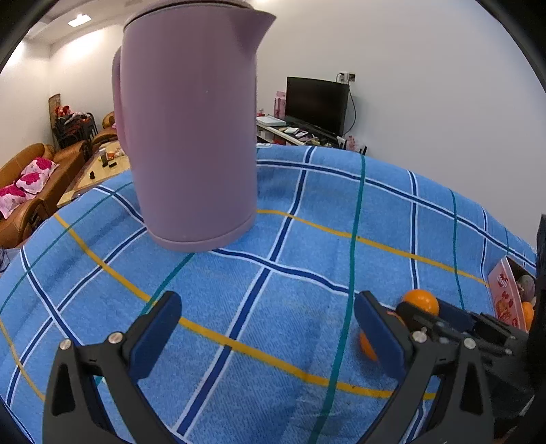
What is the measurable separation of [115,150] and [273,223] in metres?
1.920

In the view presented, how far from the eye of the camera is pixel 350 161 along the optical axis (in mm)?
254

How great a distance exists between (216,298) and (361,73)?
5.802ft

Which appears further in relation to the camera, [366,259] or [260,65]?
[260,65]

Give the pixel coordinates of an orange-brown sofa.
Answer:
(50,190)

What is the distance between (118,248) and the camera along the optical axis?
0.184 metres

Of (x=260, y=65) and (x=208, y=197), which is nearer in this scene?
(x=208, y=197)

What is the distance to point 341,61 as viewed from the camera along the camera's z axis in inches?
47.43

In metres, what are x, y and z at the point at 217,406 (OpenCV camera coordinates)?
(-0.031, 0.107, 0.094)

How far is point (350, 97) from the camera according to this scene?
130.1 cm

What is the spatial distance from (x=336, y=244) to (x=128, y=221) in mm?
244

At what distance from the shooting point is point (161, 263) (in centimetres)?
18.0

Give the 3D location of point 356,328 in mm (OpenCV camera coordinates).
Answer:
(69, 73, 140)

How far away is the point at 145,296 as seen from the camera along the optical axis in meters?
0.151

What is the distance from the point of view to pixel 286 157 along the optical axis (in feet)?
0.901

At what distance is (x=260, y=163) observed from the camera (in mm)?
286

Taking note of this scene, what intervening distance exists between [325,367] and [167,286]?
141 millimetres

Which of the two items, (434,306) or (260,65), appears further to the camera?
(260,65)

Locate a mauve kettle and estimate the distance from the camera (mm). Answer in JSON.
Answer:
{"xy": [191, 130], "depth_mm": 131}
